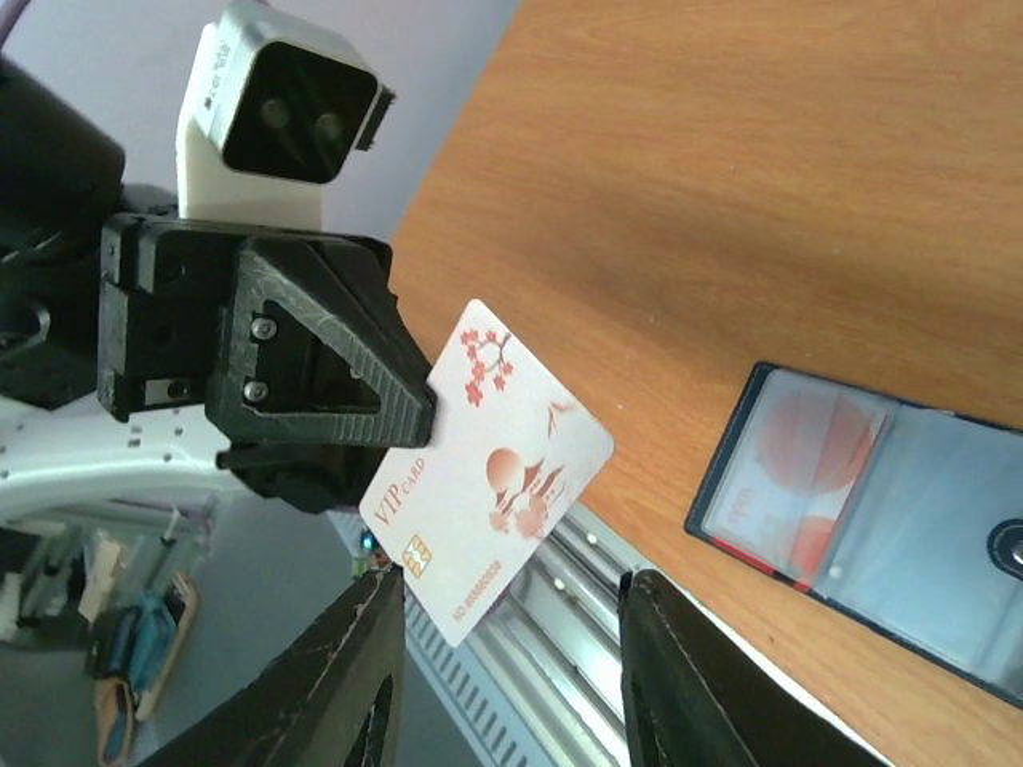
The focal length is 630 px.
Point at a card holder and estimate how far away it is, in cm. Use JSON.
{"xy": [875, 502], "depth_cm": 27.9}
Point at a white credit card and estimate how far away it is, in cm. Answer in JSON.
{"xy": [459, 507], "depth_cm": 16.8}
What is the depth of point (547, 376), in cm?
14.6
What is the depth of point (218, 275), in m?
0.188
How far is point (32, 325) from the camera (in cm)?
25.6
